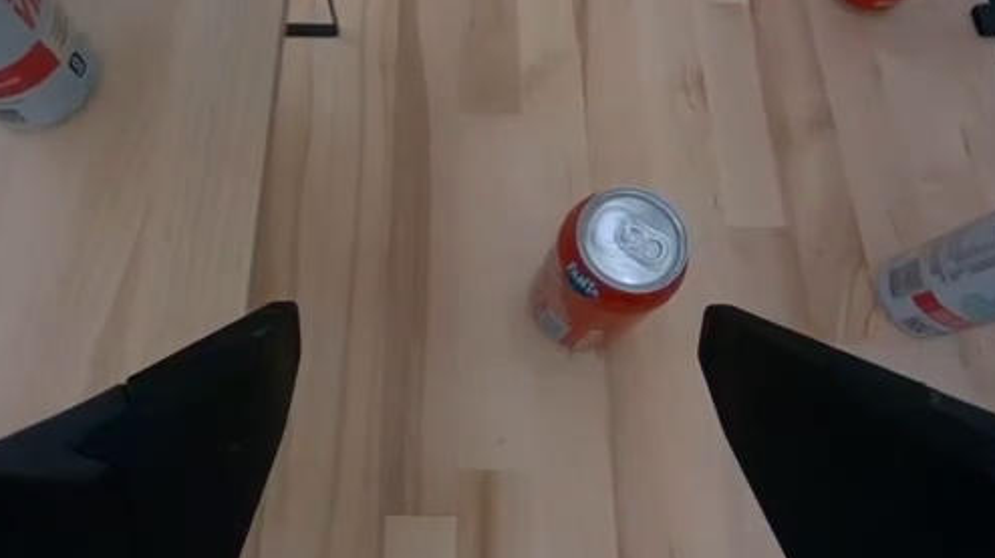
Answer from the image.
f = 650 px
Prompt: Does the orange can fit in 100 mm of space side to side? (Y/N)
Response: Y

